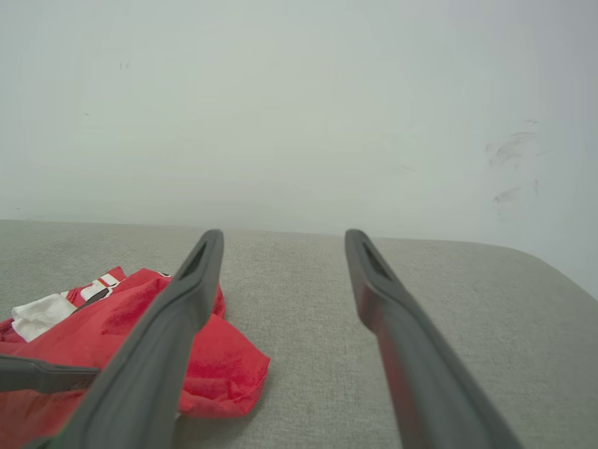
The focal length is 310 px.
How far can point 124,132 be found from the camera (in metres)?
0.600

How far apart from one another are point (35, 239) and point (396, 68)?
0.642 meters

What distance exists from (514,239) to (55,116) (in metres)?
0.995

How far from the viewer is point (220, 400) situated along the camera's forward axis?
19.2 cm

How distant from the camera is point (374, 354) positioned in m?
0.261

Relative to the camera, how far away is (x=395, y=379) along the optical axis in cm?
6.8

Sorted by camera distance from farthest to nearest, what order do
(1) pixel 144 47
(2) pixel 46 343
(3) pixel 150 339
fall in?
(1) pixel 144 47 → (2) pixel 46 343 → (3) pixel 150 339

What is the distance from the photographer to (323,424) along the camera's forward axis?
20.7 centimetres

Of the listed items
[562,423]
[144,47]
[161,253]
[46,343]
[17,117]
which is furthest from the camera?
[17,117]

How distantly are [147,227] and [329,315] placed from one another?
341 millimetres

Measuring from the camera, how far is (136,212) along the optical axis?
0.675 m

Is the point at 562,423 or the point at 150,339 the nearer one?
the point at 150,339

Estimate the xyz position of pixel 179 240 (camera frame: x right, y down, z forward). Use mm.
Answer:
(-173, 23, 430)

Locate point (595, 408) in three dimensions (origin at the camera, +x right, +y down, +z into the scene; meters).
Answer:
(0.226, 0.141, 0.230)

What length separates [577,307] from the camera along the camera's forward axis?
13.49 inches

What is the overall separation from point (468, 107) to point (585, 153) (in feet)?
0.794

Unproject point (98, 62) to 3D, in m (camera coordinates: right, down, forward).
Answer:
(-0.386, -0.313, 0.546)

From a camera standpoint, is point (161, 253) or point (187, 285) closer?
point (187, 285)

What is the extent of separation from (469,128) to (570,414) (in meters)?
0.475

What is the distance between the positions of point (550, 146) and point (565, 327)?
406 mm

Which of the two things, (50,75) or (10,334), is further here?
(50,75)

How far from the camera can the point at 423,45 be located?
1.681ft

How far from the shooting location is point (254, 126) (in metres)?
0.581
